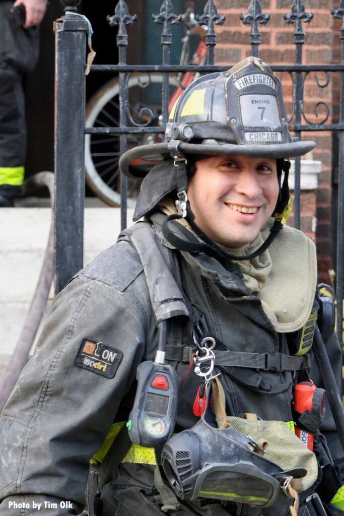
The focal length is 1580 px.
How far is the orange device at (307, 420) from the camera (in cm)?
471.5
